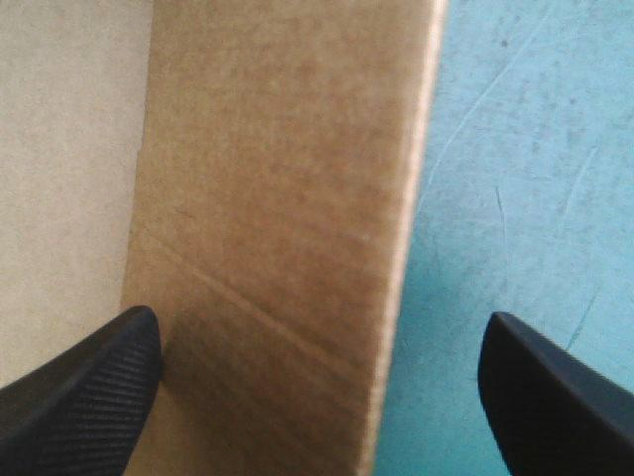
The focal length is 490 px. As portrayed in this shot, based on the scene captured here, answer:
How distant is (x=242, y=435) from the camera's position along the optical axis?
3.94 inches

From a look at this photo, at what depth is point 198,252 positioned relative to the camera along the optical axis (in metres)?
0.123

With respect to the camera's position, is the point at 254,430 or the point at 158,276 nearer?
the point at 254,430

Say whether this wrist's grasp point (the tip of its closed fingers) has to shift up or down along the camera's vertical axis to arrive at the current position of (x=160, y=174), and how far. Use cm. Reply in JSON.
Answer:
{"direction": "up", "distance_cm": 4.5}

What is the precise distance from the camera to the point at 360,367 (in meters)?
0.074

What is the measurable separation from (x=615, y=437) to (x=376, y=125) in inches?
2.25

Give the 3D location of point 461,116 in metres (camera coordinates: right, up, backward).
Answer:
(0.052, 0.035, -0.177)

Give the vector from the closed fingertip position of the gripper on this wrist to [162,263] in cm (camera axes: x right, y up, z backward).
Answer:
(-4.6, 1.8, -2.3)

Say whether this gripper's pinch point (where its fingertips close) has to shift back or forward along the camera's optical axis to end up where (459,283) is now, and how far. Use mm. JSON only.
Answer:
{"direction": "forward", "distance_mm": 58}

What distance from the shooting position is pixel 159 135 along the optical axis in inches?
6.20

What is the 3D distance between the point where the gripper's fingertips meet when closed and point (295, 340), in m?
0.037

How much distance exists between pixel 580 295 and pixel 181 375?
14.0 centimetres

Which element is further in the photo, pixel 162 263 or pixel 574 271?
pixel 574 271

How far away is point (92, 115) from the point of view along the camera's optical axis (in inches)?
7.30

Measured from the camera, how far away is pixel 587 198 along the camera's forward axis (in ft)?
0.577

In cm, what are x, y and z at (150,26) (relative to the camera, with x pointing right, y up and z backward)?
(-6.1, 7.0, -18.2)

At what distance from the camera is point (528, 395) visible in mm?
98

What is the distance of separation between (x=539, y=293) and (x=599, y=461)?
0.111m

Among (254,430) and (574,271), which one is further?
(574,271)

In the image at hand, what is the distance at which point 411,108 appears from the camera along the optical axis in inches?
2.70

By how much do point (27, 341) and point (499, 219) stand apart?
0.185 meters

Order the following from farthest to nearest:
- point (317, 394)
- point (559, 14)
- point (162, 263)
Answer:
point (559, 14), point (162, 263), point (317, 394)

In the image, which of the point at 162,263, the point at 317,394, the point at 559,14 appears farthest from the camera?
the point at 559,14

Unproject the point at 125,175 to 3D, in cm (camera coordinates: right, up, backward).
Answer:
(-7.2, 1.5, -18.6)

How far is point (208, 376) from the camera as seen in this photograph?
0.373 feet

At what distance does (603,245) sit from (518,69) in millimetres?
70

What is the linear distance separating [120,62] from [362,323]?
15.4 cm
